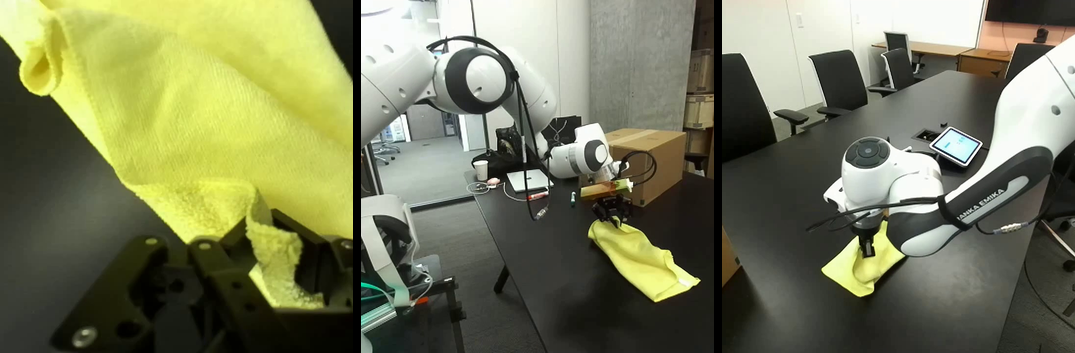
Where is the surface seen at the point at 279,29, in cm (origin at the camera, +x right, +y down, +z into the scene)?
(5.7, -8.0, 19.5)

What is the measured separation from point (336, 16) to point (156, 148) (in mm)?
123

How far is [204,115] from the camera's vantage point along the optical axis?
18.3 cm

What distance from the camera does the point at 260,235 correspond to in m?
0.136

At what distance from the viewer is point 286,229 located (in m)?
0.149

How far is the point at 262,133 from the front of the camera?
7.01 inches

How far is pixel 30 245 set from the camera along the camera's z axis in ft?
1.073

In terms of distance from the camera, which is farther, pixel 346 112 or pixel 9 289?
pixel 9 289

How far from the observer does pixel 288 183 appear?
18.2cm

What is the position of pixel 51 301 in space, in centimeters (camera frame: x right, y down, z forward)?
(-11.6, 11.7, 34.1)

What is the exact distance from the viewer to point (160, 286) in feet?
0.352

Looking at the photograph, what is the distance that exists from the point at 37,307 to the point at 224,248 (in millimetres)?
287

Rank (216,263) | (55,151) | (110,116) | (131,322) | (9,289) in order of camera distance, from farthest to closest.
(9,289) → (55,151) → (110,116) → (216,263) → (131,322)

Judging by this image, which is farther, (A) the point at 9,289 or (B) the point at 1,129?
(A) the point at 9,289

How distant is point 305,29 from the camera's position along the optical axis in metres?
0.189

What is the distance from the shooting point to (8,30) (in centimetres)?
25.3

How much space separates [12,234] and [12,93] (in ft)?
0.418

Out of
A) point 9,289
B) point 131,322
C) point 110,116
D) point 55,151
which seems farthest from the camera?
point 9,289

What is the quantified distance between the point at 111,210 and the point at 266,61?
15.8 cm

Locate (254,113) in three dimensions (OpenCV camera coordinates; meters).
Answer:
(0.039, -0.031, 0.177)

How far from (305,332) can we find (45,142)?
249mm

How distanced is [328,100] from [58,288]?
0.276 metres

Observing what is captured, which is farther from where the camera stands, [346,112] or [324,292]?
[346,112]
